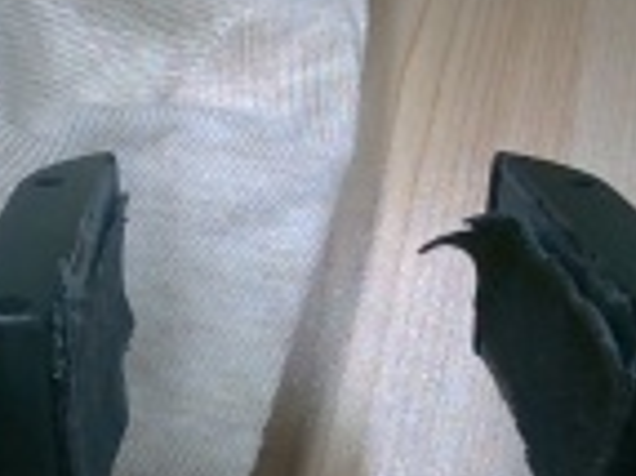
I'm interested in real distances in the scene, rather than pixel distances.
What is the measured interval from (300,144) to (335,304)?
29 millimetres

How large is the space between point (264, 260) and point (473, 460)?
4.5 centimetres

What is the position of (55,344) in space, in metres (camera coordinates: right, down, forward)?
(-0.017, 0.007, 0.063)

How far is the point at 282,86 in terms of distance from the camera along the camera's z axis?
0.383 ft

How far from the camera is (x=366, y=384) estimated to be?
0.13 m

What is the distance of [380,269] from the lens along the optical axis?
0.458 feet

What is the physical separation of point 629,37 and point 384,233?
6.0 centimetres

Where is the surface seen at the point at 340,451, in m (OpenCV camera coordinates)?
(0.003, 0.028, 0.127)

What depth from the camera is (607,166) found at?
156 millimetres

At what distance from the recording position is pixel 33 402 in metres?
0.06

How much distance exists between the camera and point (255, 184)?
0.11m

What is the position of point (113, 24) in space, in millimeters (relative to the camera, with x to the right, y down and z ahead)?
(-23, -24, 108)

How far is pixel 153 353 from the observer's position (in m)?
0.10

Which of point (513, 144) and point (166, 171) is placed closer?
point (166, 171)

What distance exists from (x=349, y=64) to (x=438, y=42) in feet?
0.13

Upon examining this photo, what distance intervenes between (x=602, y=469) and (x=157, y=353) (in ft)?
0.16

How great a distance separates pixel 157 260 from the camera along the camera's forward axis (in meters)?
0.10

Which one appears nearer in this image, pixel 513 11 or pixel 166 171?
pixel 166 171

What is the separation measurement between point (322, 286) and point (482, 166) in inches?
1.32

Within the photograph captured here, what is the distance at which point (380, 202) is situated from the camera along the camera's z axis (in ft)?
0.47
